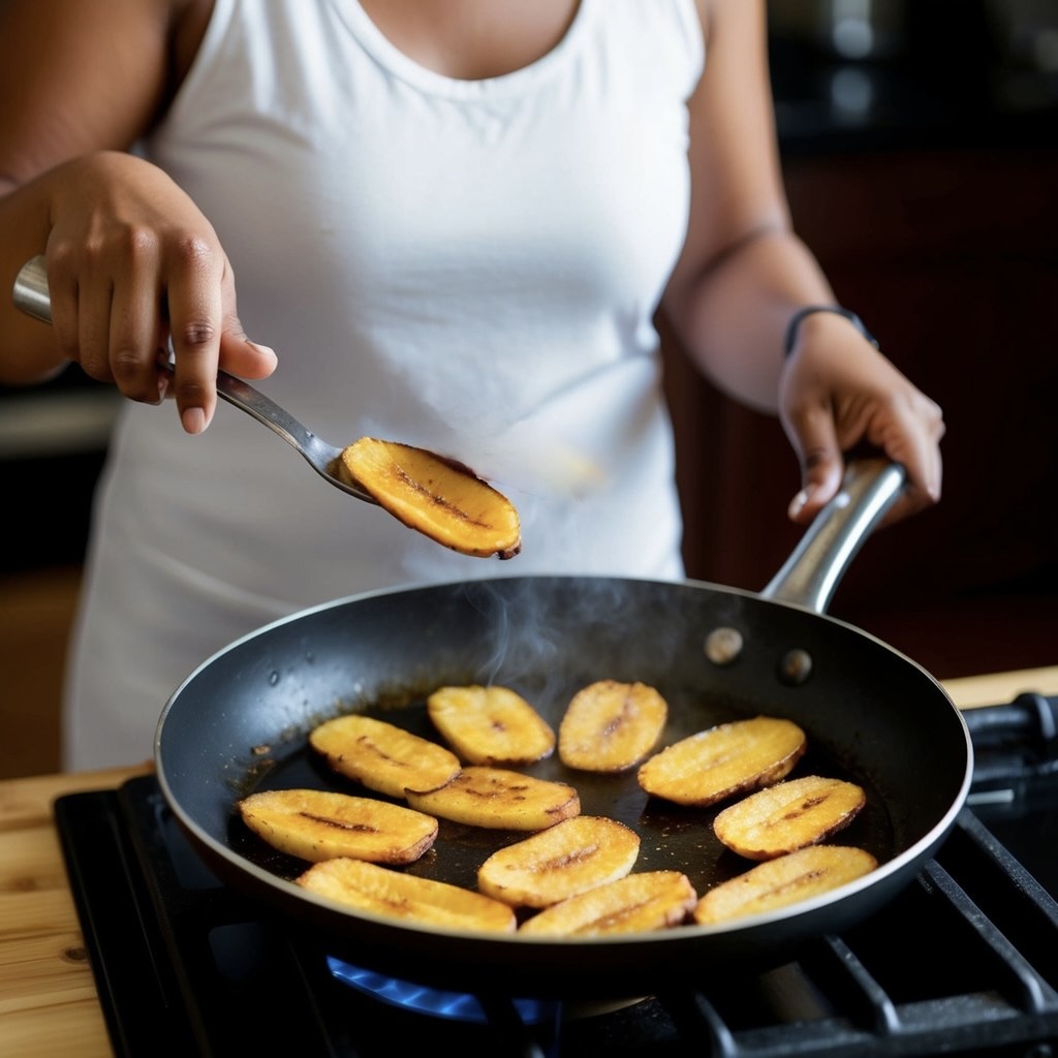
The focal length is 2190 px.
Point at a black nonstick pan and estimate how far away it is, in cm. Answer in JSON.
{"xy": [549, 664], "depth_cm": 97.7}
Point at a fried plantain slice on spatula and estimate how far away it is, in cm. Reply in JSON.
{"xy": [433, 496], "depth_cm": 84.7}
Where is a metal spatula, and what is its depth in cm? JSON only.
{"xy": [226, 390], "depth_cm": 78.2}
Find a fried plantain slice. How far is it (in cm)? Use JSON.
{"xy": [407, 897], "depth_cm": 77.2}
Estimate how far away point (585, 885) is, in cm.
78.2
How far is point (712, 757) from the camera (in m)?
0.88
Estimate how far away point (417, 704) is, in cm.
95.6
